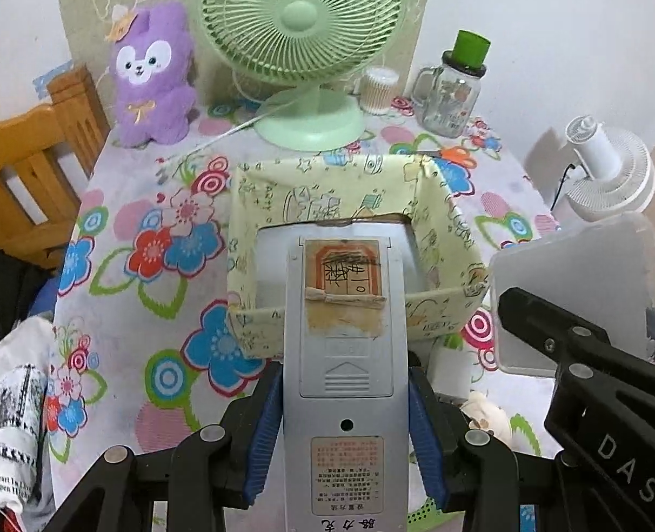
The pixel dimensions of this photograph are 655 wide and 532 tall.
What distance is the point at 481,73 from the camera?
0.41 meters

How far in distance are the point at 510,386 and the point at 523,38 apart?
2.174 feet

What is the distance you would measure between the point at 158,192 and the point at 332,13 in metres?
0.30

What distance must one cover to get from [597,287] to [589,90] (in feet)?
3.02

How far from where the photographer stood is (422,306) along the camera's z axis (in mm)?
229

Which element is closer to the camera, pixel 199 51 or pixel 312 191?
pixel 312 191

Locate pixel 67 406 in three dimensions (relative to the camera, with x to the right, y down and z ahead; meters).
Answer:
(-0.267, 0.137, 0.238)

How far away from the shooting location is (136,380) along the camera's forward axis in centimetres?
26.6

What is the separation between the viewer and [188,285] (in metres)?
0.33

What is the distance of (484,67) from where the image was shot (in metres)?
0.41

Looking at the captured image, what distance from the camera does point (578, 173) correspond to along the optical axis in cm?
62.5

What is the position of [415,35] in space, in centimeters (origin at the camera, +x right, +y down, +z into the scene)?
(15.0, -41.6, 47.4)

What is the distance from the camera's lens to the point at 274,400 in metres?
0.10

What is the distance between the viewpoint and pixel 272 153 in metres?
0.45

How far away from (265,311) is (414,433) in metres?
0.14

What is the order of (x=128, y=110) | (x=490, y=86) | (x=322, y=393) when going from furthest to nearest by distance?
1. (x=490, y=86)
2. (x=128, y=110)
3. (x=322, y=393)

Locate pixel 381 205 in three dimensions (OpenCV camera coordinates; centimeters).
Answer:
(5.8, -6.6, 35.2)

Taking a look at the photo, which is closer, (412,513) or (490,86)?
(412,513)

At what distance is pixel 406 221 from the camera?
38.3 cm

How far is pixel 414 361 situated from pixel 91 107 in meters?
0.60

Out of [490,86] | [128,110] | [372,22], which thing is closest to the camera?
[372,22]

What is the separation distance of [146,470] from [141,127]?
0.49m

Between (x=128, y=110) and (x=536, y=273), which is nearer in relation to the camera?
(x=536, y=273)
